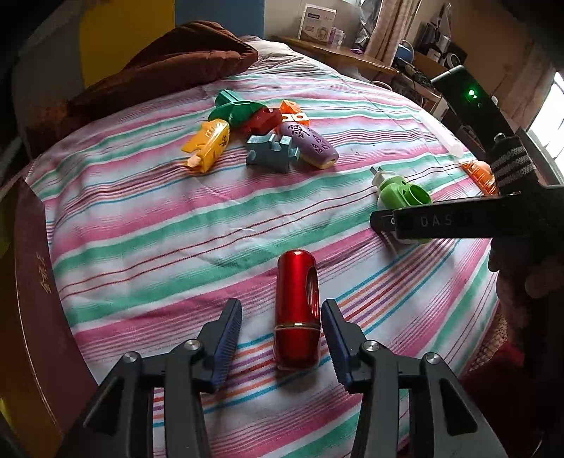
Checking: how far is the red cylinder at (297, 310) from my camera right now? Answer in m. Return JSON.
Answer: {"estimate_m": 0.112}
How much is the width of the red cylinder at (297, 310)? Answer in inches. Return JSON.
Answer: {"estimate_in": 1.0}
